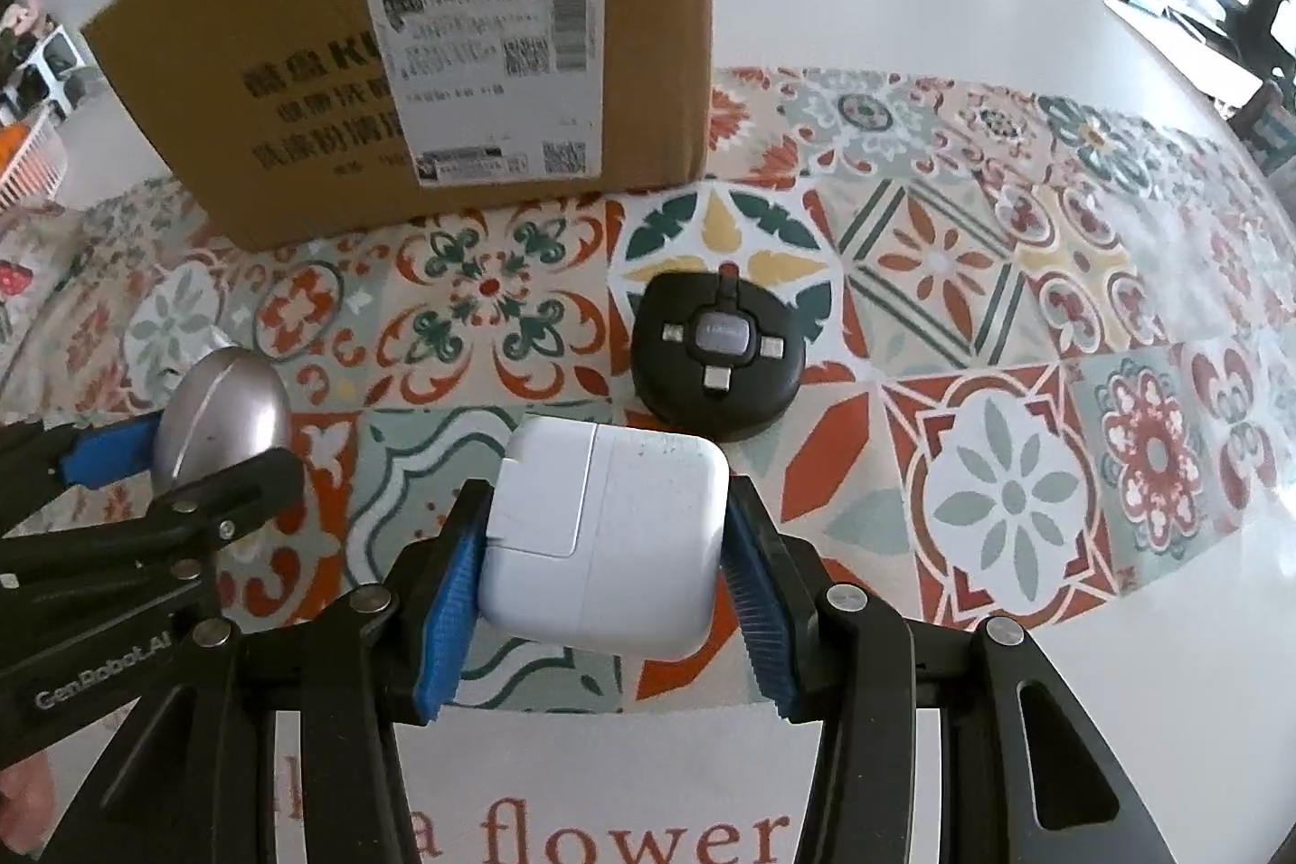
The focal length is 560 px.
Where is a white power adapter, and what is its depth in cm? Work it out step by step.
Position in the image: (608, 532)
Endpoints: (485, 523), (722, 555)
Size in pixels = sqrt((722 - 485)^2 + (555 - 523)^2) = 239 px
Actual size ≈ 4.3 cm
Depth = focal length * actual size / size in pixels = 560 * 4.3 / 239 = 10.1 cm
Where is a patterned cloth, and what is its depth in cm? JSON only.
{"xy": [1006, 378], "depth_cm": 17.2}
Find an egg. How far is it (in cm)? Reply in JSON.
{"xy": [223, 419], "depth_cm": 13.0}
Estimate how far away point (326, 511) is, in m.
0.173
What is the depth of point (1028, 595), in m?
0.133
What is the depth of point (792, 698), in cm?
6.1
